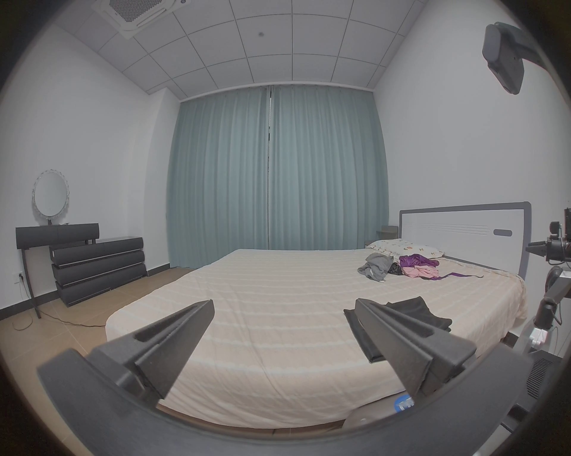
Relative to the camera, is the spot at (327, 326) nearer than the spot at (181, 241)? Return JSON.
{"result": true}

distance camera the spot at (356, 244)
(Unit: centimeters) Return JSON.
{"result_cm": 198}

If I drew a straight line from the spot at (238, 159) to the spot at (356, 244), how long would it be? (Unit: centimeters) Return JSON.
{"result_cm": 198}

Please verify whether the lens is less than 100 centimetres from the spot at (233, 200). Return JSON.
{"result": false}

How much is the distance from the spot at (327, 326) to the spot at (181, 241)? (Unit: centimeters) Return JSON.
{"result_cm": 235}

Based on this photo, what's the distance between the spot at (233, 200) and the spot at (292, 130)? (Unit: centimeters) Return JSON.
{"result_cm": 128}

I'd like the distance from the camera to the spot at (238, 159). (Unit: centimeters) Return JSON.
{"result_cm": 197}

